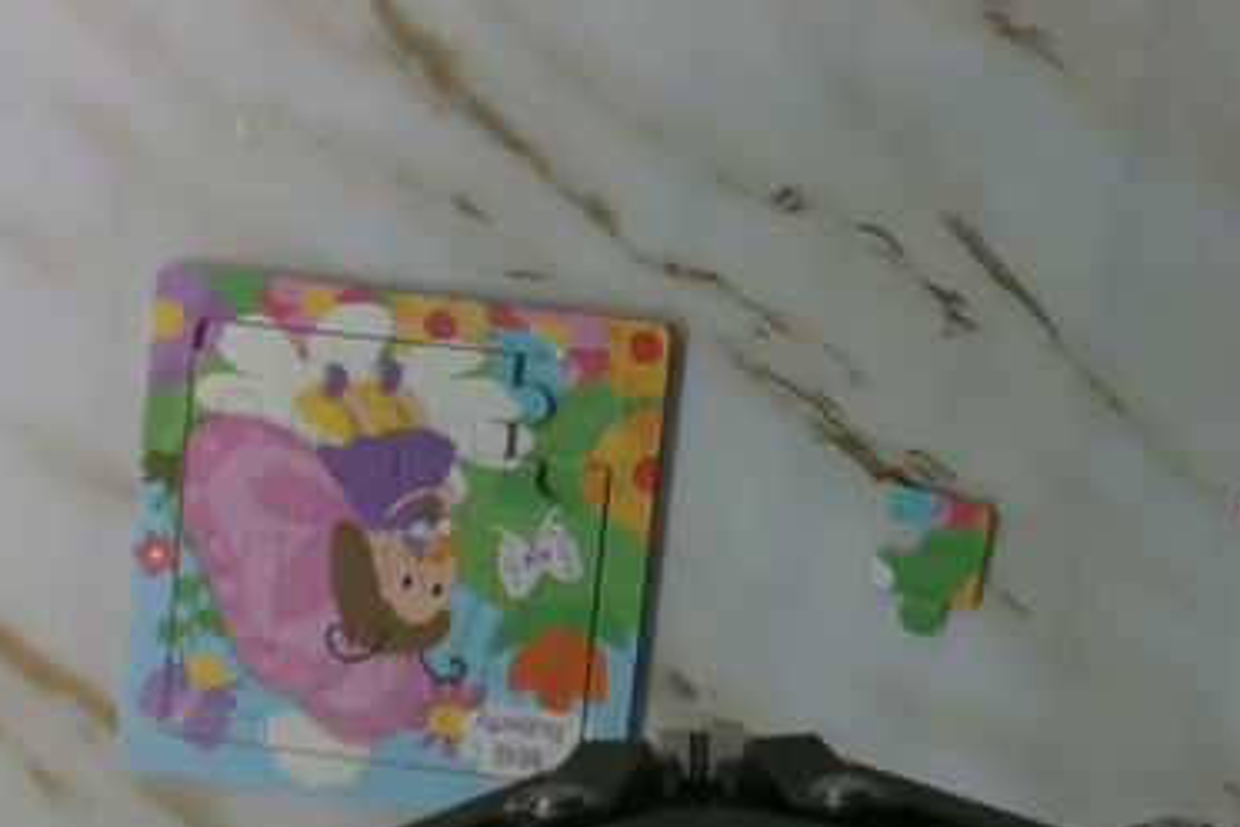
Is the breadth of the puzzle located at x=408, y=438 smaller than 10 inches? (yes/no) -> yes
Please tell me the depth of the puzzle located at x=408, y=438 as seen from the camera. -> Its depth is about 16.8 inches.
